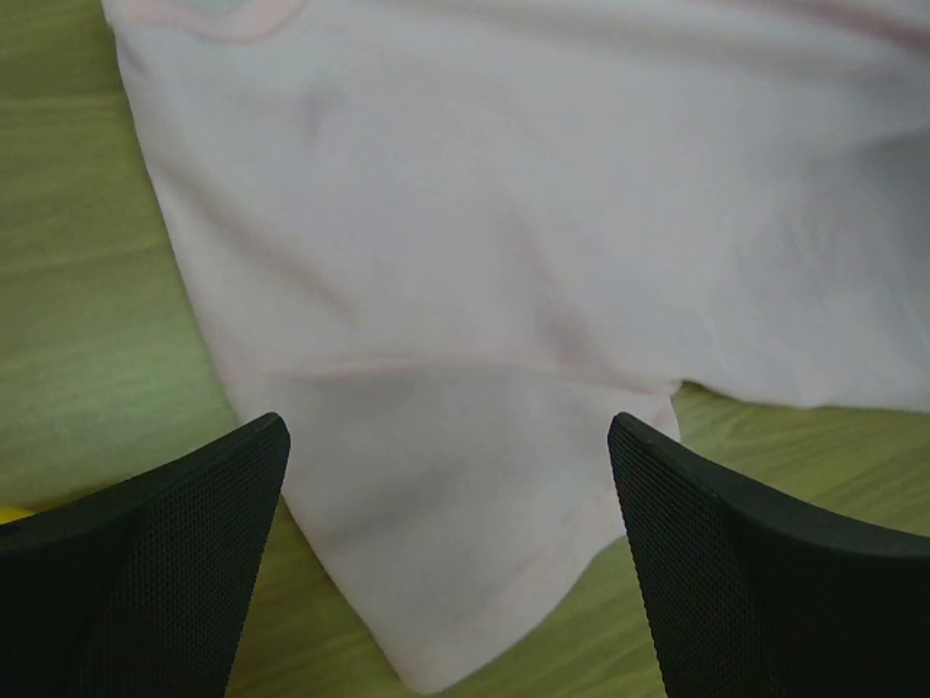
How far away does the fabric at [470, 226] sit from the point where this was shot (cm)? Number only. Answer: 23.3
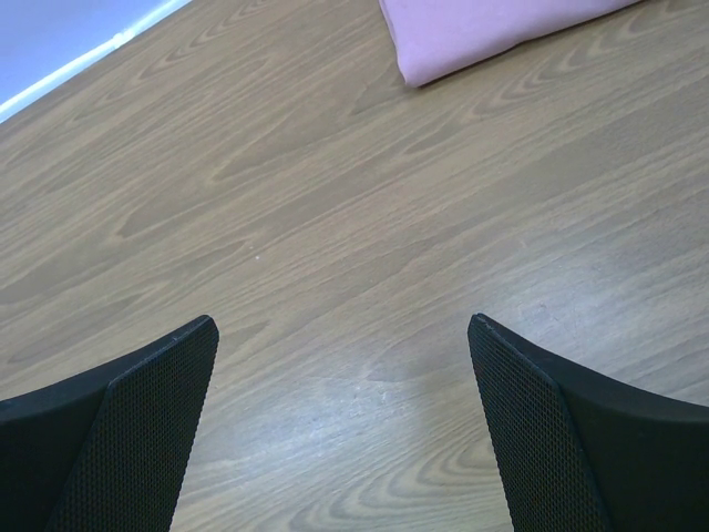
How far away does the pink cloth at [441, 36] sit from the point where this was shot (cm)? Number only. Answer: 31.6
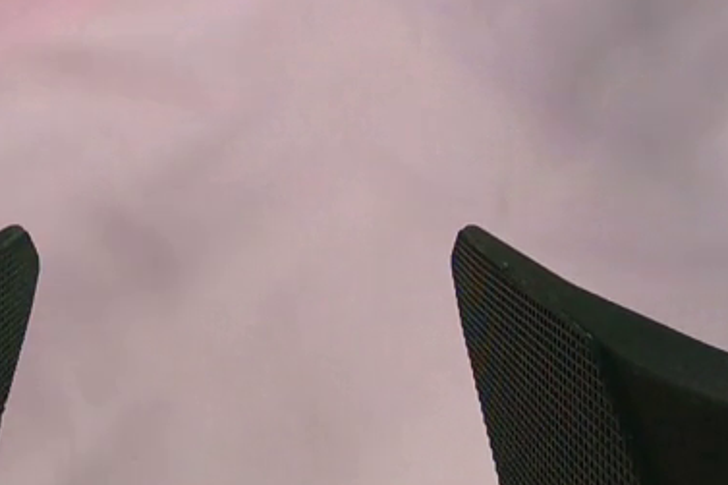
How far away does the pink cloth at [518, 14] sit from the point where this was shot (cm)? Number only. Answer: 36.8
